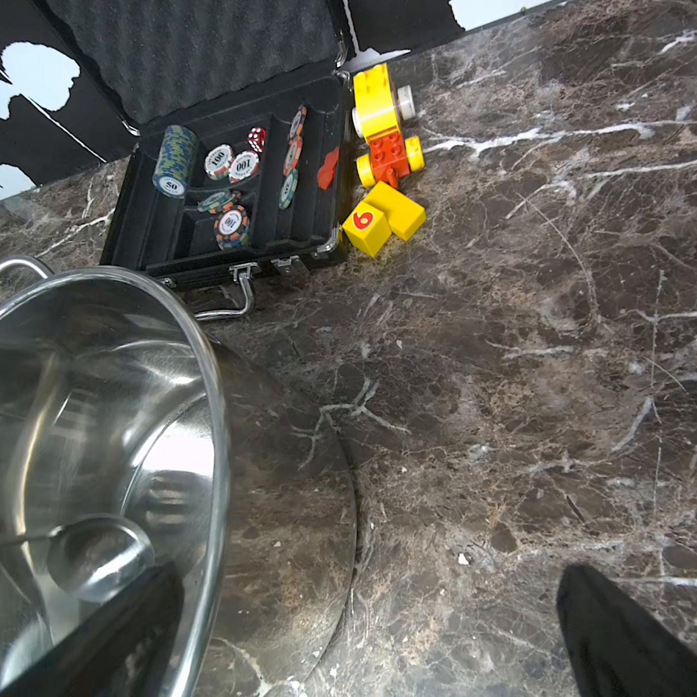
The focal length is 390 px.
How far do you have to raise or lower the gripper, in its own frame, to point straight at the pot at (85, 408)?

8.0 centimeters down

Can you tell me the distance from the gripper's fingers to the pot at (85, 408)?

30.1 centimeters

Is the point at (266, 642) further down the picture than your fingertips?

yes

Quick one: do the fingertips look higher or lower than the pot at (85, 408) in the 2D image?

lower

